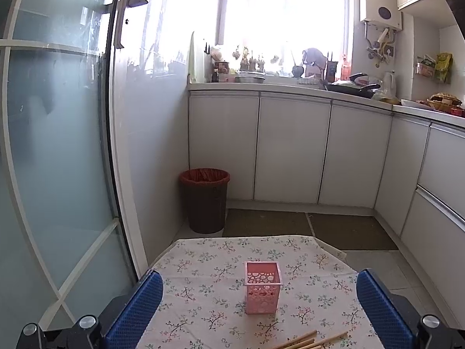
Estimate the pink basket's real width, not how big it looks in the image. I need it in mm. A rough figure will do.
70mm
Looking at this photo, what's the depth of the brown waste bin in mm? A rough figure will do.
1133mm
